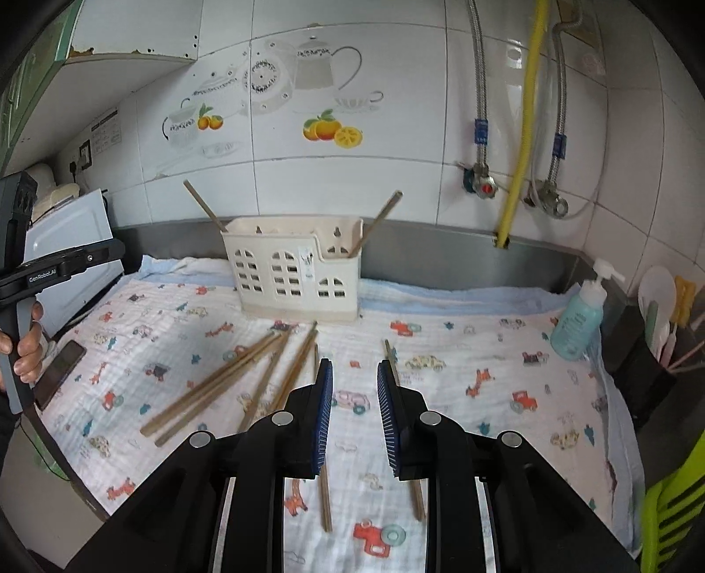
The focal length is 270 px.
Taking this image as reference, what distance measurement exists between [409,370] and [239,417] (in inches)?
8.30

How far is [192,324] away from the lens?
0.390 m

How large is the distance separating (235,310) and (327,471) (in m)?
0.304

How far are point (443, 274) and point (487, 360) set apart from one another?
0.185 m

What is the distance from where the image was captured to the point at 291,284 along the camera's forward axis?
1.201 feet

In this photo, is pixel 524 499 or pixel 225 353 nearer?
pixel 524 499

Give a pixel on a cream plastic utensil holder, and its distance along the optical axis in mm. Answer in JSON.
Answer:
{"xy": [291, 277], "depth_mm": 359}

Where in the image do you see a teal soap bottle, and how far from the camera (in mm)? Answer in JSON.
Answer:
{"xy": [576, 321], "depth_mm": 295}

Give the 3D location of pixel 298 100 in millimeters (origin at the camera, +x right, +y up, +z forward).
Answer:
(-87, 329, 353)

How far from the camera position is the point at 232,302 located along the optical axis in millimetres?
441

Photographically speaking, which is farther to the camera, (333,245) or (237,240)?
(333,245)

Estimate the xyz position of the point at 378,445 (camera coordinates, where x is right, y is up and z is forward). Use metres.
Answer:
(0.027, -0.146, 0.245)

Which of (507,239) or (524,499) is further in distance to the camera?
(507,239)

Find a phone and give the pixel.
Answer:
[58, 371]

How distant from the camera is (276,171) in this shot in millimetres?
433

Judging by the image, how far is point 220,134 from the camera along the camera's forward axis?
1.304ft

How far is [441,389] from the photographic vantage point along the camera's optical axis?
0.297 m

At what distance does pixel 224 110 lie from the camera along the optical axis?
368mm

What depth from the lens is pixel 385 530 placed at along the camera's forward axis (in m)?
0.169

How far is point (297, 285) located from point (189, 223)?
33.4cm
